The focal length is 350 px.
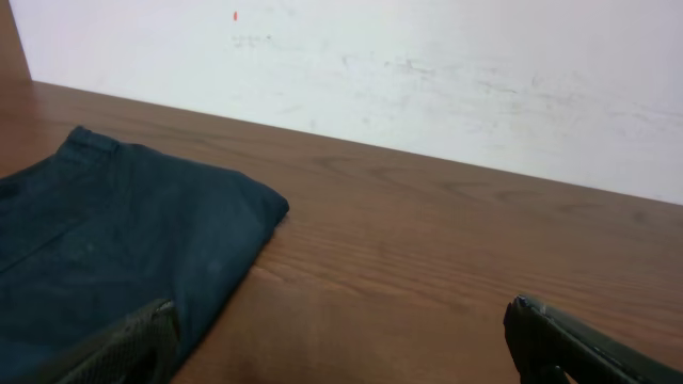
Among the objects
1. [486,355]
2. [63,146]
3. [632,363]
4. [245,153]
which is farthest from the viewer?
[245,153]

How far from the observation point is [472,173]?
591 millimetres

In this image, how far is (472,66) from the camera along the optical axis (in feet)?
1.75

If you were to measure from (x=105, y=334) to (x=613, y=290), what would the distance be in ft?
1.61

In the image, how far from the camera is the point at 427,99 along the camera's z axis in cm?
56.5

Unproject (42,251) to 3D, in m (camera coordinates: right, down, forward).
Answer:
(-0.233, 0.045, 0.265)

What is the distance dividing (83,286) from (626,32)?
714 millimetres

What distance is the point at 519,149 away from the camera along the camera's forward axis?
600 millimetres

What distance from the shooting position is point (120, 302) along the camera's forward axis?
23.4 cm

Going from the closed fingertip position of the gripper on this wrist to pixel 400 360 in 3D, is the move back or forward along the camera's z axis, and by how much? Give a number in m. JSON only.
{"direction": "forward", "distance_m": 0.177}

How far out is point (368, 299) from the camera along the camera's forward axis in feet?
1.04

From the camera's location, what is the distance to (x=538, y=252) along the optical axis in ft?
1.41

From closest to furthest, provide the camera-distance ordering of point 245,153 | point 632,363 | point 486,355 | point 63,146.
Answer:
point 632,363 < point 486,355 < point 63,146 < point 245,153

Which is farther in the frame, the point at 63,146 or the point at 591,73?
the point at 591,73

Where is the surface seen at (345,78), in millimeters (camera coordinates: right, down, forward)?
(3, -184, 555)

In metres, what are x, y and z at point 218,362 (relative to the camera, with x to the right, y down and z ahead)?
(-0.089, 0.120, 0.244)

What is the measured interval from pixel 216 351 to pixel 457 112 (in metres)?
0.49

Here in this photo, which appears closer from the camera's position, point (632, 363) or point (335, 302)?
point (632, 363)

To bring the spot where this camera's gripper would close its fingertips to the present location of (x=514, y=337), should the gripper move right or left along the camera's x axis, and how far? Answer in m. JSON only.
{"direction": "right", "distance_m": 0.047}

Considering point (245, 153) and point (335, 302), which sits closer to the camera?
point (335, 302)

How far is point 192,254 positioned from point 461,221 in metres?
0.33

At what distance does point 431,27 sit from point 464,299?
0.39m

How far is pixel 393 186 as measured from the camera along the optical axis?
505 millimetres

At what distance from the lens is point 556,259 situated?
0.42 m

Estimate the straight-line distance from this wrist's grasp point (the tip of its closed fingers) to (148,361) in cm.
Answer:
4.8

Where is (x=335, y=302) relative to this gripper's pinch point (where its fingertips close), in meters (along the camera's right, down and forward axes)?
(-0.006, 0.064, 0.213)

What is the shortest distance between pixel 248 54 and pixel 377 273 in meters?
0.40
